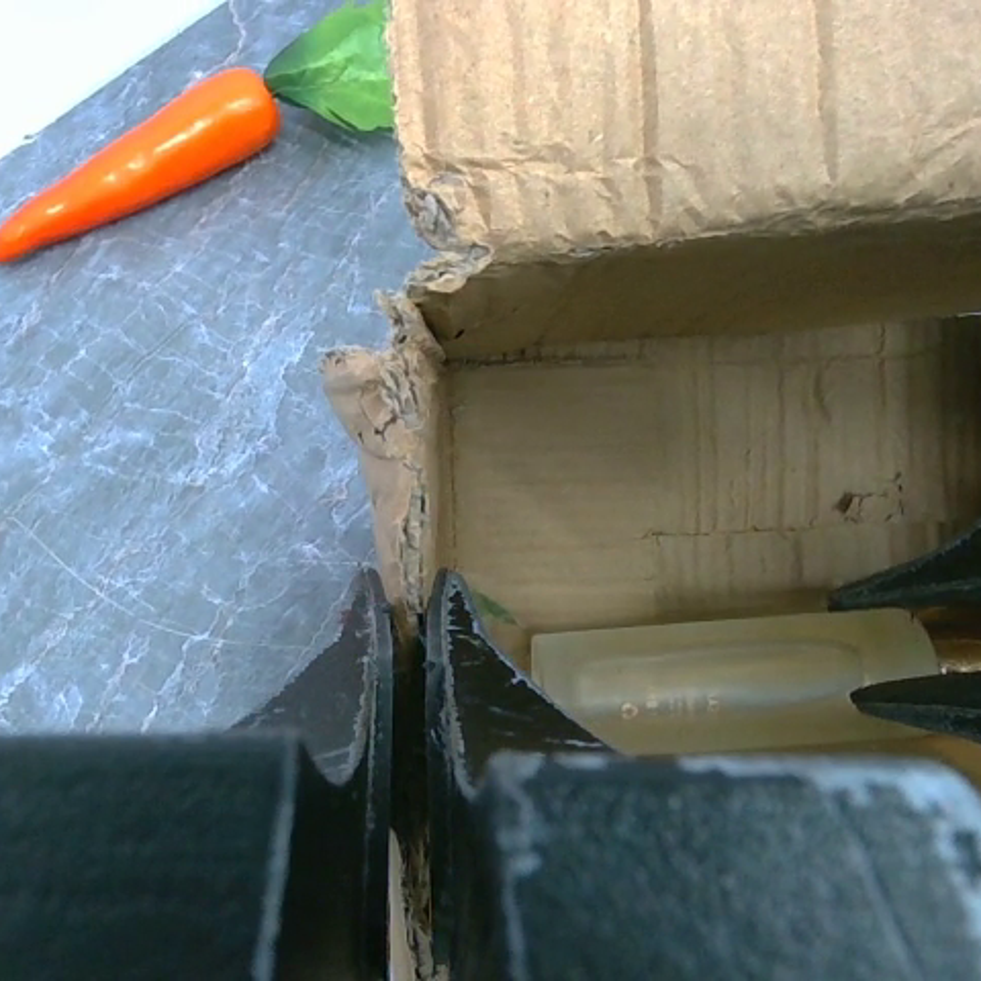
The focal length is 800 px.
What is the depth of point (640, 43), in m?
0.12
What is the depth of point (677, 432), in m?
0.31
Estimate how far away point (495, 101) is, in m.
0.12
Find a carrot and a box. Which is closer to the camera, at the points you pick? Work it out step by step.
Carrot: at (221, 121), depth ≈ 42.9 cm
Box: at (716, 362), depth ≈ 30.7 cm
Comparison: 30.7 < 42.9
Closer to the camera: box
